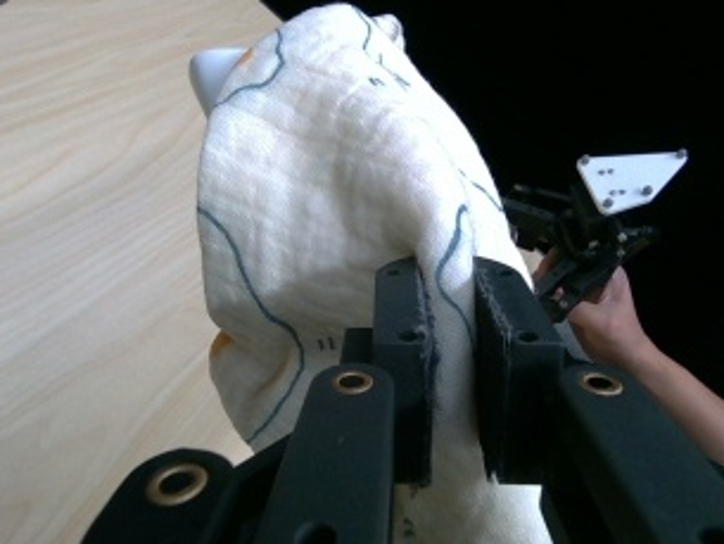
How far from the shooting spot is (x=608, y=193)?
36.1 cm

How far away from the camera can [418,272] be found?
0.320ft

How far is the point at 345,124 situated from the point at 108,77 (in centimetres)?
34.7

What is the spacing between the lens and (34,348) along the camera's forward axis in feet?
0.87

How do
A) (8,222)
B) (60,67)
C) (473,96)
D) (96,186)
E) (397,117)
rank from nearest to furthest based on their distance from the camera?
(397,117)
(8,222)
(96,186)
(60,67)
(473,96)

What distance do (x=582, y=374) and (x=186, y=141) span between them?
37.6cm

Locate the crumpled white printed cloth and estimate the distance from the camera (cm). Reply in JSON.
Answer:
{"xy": [312, 222], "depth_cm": 11.7}

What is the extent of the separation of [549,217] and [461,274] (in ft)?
1.14

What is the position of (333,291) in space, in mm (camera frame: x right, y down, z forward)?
(-6, 4, 119)

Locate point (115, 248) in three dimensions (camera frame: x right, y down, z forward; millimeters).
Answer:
(-146, -14, 317)

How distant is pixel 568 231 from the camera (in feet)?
1.30

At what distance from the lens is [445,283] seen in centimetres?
9.3

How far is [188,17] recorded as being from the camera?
1.558 feet

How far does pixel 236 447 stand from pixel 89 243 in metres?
0.14

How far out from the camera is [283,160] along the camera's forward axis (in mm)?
119

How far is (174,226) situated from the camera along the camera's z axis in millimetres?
346

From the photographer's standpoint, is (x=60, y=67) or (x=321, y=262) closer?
(x=321, y=262)

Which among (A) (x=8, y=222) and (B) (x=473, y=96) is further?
(B) (x=473, y=96)
